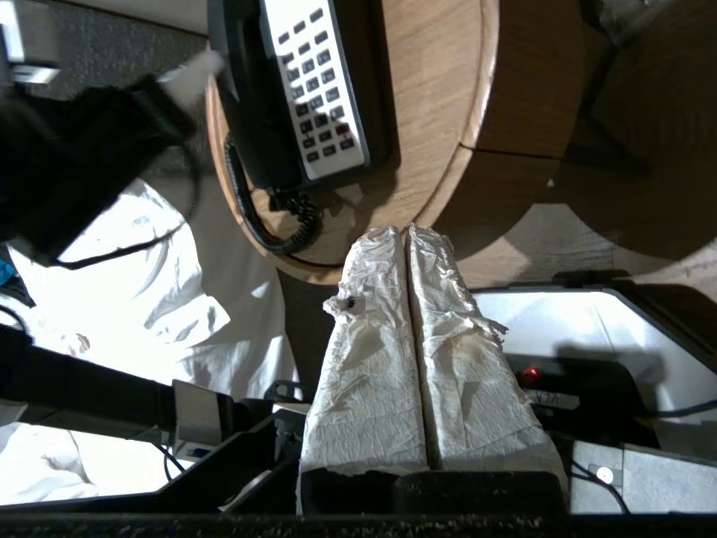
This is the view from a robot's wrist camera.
(1) What depth does the camera see point (x=270, y=170) at? In cm, please. Just the number.
Solution: 44.0
(2) closer one? point (x=278, y=323) / point (x=310, y=40)
Solution: point (x=310, y=40)
(3) Please compare point (x=149, y=396) and point (x=75, y=28) and say which is nearer to the camera.
Solution: point (x=149, y=396)
